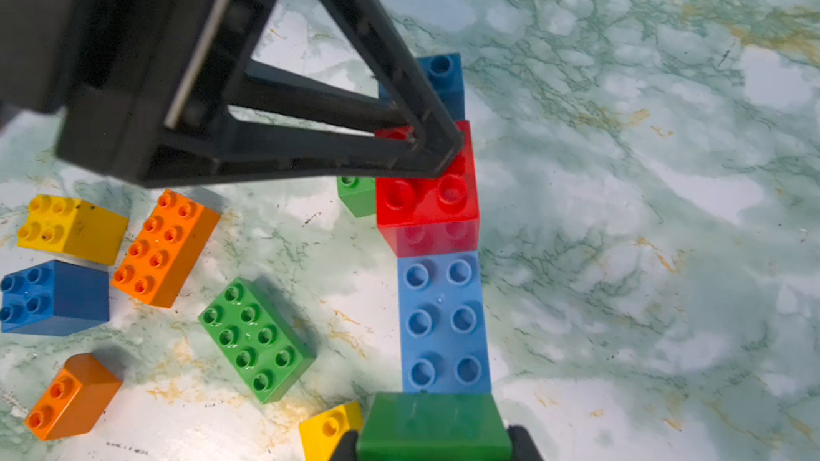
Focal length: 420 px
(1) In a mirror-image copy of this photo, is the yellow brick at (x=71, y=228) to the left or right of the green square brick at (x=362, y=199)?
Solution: right
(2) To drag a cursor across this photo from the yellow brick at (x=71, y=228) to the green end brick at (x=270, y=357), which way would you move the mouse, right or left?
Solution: right
